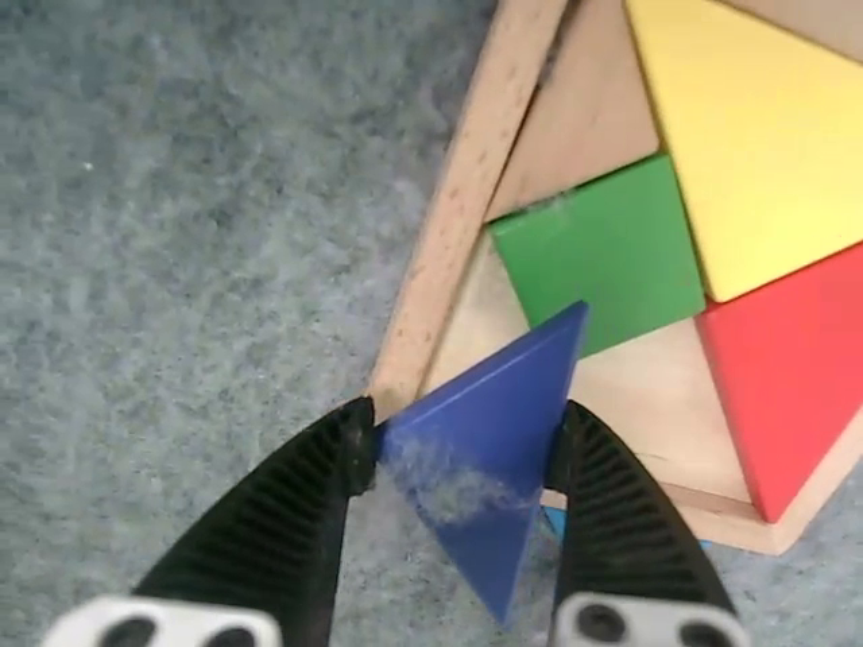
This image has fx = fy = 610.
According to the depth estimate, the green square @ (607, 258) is 12.3 cm from the camera.
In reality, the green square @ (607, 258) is 3.7 cm wide.
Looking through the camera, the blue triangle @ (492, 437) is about 12.4 cm away.
